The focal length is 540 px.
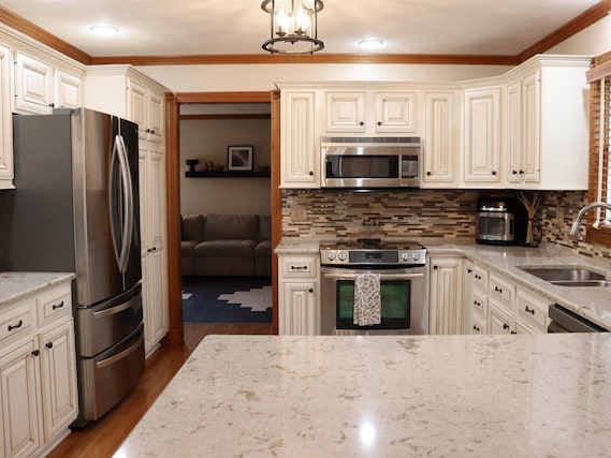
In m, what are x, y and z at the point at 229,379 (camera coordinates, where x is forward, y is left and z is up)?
(1.26, 0.18, -0.35)

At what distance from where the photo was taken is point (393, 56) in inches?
170

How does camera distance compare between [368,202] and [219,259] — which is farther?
[219,259]

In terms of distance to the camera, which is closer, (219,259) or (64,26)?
(64,26)

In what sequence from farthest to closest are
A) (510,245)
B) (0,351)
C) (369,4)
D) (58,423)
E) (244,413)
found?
(510,245) > (369,4) > (58,423) > (0,351) > (244,413)

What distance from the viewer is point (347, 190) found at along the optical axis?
13.5 ft

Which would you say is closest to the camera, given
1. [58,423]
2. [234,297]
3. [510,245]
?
[58,423]

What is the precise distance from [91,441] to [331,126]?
2.63 m

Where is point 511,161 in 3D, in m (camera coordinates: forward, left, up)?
(3.69, -1.44, 0.47)

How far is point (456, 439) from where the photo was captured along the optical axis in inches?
37.2

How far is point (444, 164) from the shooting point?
410 centimetres

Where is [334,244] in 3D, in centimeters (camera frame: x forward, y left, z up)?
(412, -22, -12)

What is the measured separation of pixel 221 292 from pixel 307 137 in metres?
3.04

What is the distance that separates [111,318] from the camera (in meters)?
3.01

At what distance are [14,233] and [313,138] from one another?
2149 millimetres

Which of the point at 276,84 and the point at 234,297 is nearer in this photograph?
the point at 276,84

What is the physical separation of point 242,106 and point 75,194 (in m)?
4.74

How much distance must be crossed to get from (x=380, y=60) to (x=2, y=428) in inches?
140

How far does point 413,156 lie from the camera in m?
4.01

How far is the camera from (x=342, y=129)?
409 centimetres

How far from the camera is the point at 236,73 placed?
4.40m

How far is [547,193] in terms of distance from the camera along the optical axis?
3960 millimetres

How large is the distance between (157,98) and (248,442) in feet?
12.0
